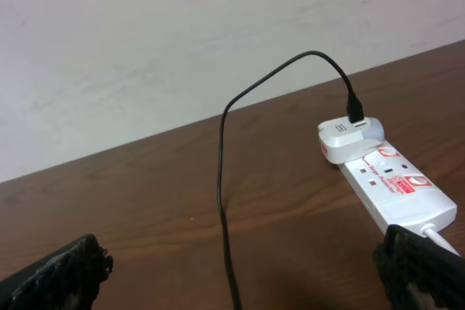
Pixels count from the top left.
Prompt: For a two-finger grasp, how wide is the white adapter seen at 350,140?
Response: 6.8 cm

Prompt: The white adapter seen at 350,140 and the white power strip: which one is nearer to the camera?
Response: the white power strip

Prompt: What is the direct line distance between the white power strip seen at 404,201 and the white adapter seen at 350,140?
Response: 8.5 cm

